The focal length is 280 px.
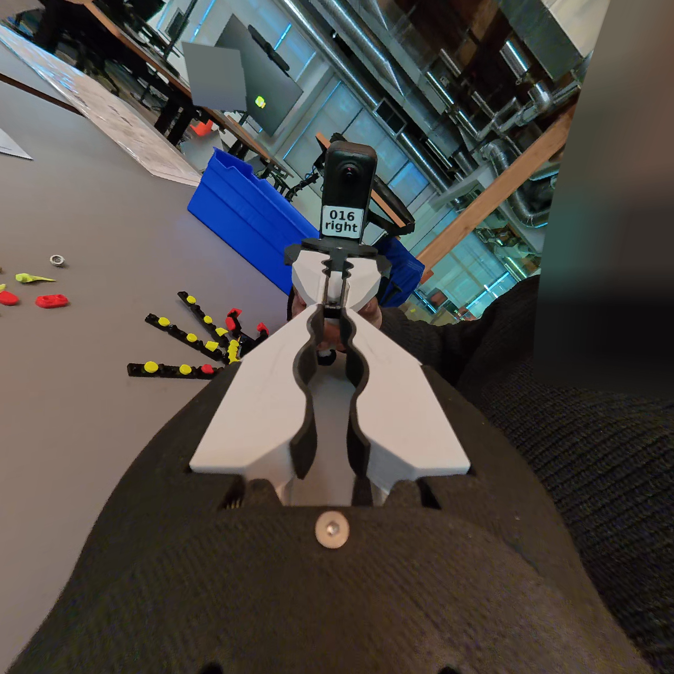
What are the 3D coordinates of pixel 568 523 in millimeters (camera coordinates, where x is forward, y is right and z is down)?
(175, 143, 115)

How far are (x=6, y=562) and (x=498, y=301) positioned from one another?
1.544 feet

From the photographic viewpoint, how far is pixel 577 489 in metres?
0.18

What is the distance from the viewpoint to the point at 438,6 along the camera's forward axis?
3.17 m

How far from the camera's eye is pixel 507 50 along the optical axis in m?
2.20

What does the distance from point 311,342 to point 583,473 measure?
20.7 centimetres

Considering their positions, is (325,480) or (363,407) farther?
(325,480)

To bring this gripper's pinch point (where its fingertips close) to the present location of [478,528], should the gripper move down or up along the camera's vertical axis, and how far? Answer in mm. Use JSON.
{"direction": "down", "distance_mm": 51}

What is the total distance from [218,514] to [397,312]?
400 mm

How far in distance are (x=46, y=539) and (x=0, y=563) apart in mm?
12

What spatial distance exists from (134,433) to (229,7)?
758.9 cm

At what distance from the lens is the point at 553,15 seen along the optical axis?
1.76m

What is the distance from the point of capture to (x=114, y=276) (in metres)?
0.24

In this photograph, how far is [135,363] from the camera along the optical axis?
188 millimetres

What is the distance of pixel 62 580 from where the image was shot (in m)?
0.11

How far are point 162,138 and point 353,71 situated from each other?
5.88 m

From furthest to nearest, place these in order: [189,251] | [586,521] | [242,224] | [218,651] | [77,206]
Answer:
[242,224] > [189,251] > [77,206] > [586,521] > [218,651]

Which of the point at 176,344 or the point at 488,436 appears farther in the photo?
the point at 176,344

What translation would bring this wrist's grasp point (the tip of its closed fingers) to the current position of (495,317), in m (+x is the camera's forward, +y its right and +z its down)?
(0.223, 0.210, -0.012)

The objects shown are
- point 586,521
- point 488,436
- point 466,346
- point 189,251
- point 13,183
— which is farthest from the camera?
point 466,346

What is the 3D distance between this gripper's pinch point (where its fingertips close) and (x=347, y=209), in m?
0.16

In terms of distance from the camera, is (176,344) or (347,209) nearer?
(176,344)

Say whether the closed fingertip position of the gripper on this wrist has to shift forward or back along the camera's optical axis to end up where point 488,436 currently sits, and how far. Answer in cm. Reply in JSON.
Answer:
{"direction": "back", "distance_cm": 8.1}

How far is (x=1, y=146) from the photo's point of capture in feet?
0.81

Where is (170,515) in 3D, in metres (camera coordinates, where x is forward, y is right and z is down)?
(0.056, -0.033, 0.035)

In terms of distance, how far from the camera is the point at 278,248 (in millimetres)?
469

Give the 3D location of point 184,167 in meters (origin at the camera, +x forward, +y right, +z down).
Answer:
(0.606, -0.326, -0.363)
